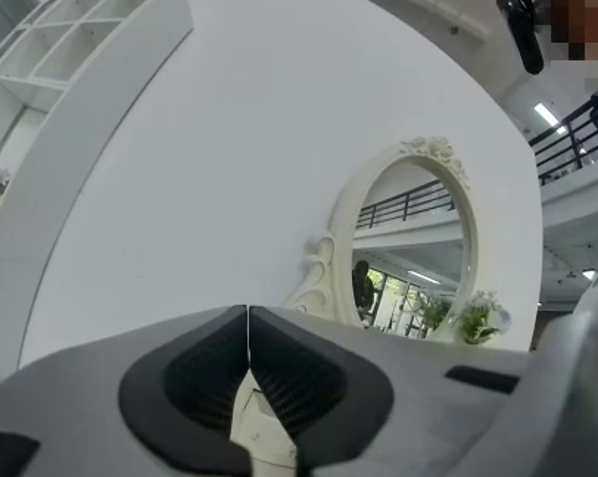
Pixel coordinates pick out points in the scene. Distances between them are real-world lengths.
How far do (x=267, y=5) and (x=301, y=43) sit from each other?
36.9 cm

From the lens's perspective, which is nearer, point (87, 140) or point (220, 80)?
point (87, 140)

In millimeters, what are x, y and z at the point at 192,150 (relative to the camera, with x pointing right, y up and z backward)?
(-322, 265, -590)

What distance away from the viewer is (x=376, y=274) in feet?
2.009

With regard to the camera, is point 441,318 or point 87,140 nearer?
point 87,140

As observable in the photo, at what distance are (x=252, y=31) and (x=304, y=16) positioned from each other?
0.289 meters

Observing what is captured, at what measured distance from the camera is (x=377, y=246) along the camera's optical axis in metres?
0.620

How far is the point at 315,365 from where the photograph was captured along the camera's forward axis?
0.250ft

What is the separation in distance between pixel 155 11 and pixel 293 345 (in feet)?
3.238

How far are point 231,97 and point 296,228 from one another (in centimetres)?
49.7

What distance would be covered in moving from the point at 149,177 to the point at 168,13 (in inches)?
25.83

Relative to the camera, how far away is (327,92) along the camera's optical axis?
70.1 cm

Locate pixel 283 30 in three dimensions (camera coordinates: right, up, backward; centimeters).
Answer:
(-2.0, 89.7, -71.7)

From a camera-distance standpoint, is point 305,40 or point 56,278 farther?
point 305,40

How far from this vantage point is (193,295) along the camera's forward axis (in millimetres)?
552

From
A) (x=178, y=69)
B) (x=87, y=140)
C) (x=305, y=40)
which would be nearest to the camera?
(x=87, y=140)

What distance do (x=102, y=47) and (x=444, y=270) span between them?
124.6 centimetres

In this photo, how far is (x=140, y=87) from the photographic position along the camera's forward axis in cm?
55.5

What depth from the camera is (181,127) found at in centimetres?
59.1

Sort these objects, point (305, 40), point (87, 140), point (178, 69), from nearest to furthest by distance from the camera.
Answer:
point (87, 140), point (178, 69), point (305, 40)

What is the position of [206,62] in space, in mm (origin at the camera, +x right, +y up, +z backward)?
(-328, 673, -634)

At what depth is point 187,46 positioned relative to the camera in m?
0.629

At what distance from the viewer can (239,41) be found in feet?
2.202
